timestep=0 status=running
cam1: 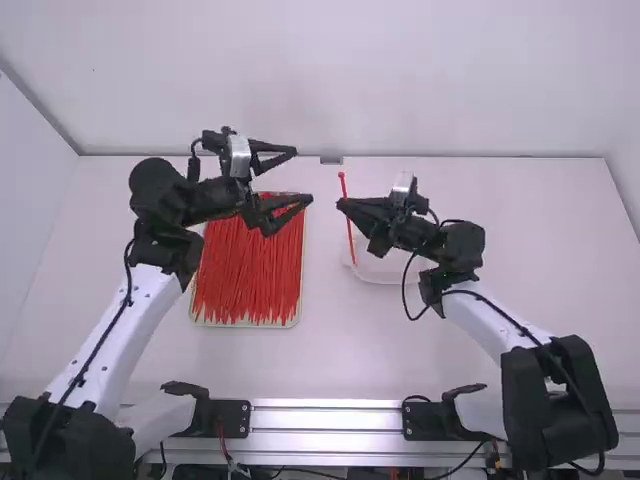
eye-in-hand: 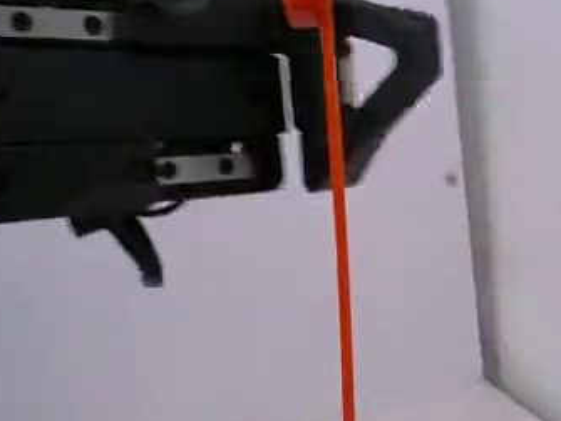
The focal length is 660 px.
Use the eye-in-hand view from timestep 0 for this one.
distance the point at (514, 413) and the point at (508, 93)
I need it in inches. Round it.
16 in

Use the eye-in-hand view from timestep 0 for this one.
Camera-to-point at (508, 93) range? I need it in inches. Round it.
32 in

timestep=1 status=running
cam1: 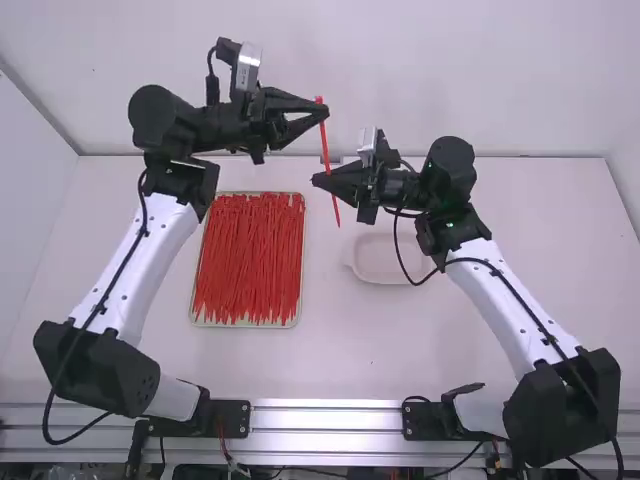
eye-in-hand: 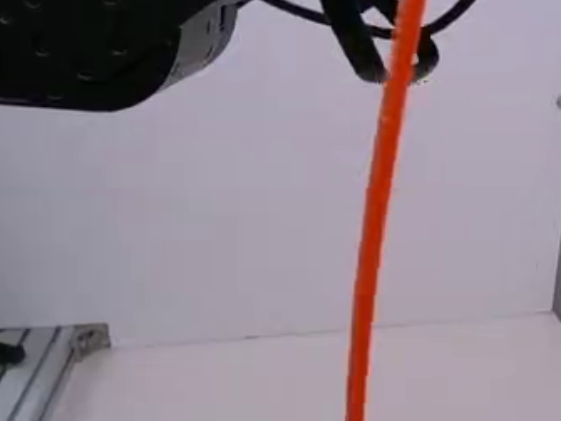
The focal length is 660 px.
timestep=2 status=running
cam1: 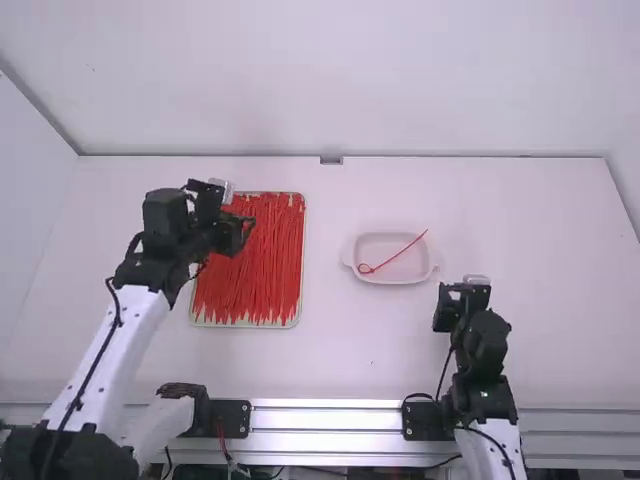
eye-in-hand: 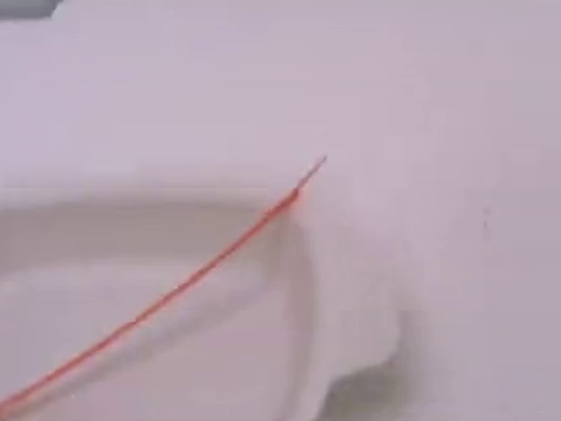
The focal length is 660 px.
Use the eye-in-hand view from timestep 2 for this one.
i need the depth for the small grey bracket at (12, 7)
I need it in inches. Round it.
21 in

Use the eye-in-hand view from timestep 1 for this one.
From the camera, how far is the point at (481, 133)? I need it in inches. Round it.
32 in

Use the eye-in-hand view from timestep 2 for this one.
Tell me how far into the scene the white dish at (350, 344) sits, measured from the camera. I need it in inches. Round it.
9 in

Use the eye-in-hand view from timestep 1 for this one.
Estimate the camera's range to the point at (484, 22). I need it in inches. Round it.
30 in

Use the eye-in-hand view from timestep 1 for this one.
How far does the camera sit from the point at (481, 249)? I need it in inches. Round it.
34 in

